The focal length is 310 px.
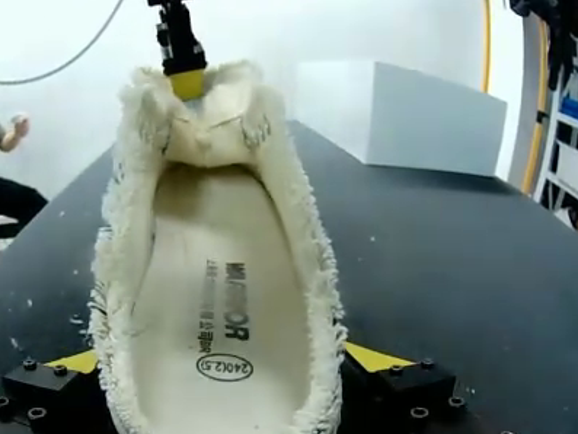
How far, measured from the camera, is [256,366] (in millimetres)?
90

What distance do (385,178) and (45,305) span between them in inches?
14.15

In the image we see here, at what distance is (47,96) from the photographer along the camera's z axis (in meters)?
1.183

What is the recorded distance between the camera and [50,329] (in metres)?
0.110

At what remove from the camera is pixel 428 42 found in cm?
154.3

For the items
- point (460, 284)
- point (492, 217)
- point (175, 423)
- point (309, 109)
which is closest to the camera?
point (175, 423)

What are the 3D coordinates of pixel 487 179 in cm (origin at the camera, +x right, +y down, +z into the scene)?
(34.8, -6.9, 45.3)

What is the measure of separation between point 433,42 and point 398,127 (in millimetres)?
1686

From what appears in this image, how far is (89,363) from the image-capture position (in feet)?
0.240

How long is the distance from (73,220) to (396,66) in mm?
412

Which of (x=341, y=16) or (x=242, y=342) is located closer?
(x=242, y=342)

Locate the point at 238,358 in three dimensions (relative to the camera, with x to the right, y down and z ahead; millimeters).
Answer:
(-15, 46, 91)

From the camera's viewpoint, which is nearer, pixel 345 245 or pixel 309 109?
pixel 345 245

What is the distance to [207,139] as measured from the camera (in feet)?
0.556

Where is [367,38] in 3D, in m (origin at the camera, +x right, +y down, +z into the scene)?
(0.480, -0.992, 1.485)

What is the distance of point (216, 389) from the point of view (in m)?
0.079

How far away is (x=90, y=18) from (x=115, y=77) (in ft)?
1.256

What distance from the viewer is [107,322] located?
68 millimetres

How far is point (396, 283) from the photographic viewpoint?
180mm

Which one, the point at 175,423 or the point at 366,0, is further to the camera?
the point at 366,0

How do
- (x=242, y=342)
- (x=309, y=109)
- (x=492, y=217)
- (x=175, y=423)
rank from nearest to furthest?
1. (x=175, y=423)
2. (x=242, y=342)
3. (x=492, y=217)
4. (x=309, y=109)

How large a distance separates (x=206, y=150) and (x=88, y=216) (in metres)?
0.137

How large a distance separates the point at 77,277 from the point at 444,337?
21.2cm
